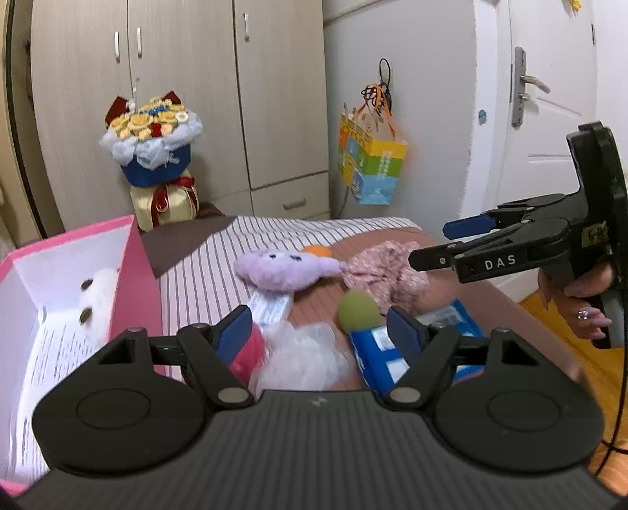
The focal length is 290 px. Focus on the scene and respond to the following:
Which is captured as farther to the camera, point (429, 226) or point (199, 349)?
point (429, 226)

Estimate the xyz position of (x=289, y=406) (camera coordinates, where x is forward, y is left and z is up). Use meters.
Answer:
(0.057, 0.006, -0.036)

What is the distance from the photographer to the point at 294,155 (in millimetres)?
1106

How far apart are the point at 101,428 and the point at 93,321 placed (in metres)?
0.251

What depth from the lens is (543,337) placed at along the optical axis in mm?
250

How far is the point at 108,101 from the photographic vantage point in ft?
2.147

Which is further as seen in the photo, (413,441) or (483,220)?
(483,220)

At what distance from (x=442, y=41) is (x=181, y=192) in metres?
0.785

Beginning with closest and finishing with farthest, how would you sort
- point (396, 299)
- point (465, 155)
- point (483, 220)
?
point (483, 220) → point (396, 299) → point (465, 155)

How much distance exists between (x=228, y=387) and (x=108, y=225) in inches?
11.85

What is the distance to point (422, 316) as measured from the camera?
10.57 inches

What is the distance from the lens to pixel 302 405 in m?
0.057

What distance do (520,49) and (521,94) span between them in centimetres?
12.9

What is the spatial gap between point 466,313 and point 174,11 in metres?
1.065

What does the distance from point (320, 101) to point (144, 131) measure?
27.84 inches

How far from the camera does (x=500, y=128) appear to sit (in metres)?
0.595

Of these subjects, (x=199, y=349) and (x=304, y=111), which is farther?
(x=304, y=111)

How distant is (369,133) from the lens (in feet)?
2.486

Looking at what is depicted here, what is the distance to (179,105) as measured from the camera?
0.657m

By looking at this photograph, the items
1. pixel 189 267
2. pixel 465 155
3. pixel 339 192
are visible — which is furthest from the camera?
pixel 339 192

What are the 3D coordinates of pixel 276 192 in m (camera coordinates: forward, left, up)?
(1.138, 0.161, 0.193)

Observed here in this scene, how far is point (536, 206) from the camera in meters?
0.208

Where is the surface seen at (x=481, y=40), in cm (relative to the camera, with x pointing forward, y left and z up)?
(46.0, -36.8, 44.9)
